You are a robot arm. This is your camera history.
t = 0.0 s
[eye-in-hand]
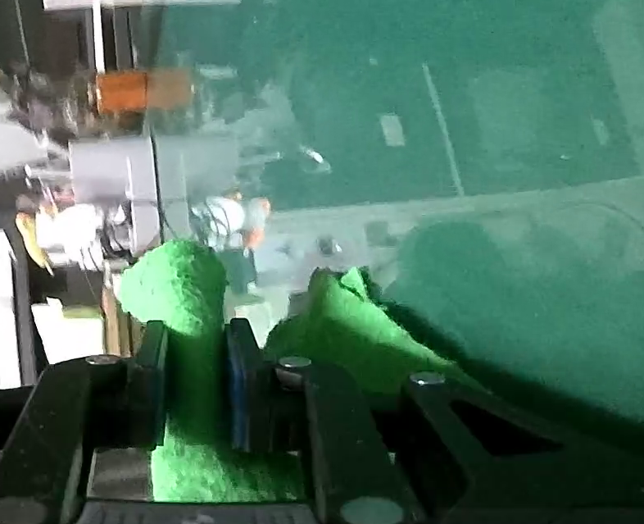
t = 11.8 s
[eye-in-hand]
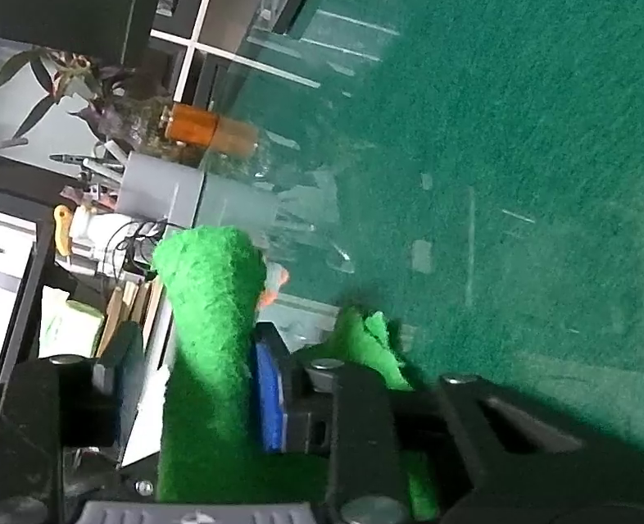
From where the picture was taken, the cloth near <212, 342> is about 13.3 centimeters away.
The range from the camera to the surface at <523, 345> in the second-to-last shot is 11.6 centimeters.
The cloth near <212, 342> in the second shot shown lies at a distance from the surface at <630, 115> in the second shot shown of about 9.9 centimeters.
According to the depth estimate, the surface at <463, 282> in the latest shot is 15.2 centimeters from the camera.
